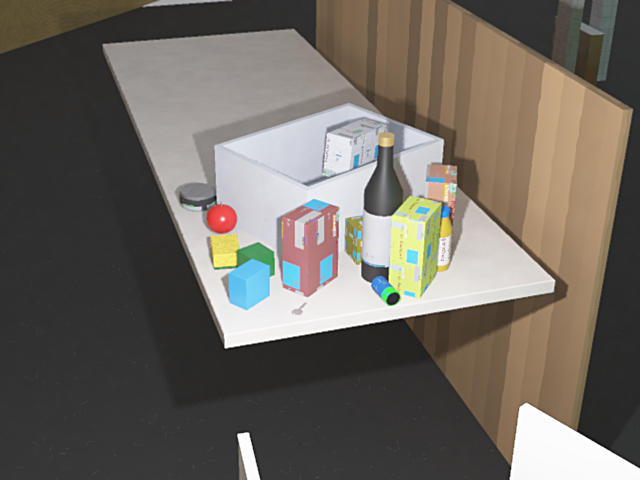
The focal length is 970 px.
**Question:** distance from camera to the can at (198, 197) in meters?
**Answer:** 2.17m.

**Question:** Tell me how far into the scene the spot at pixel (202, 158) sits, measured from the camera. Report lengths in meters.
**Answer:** 2.45m.

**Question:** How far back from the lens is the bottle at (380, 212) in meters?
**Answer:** 1.84m.

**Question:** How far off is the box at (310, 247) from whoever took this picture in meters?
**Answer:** 1.83m.

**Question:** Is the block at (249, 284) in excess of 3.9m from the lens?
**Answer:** No.

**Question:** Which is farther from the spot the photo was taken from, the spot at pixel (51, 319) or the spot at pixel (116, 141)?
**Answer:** The spot at pixel (116, 141).

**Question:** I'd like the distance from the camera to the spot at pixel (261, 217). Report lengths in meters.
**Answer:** 2.05m.

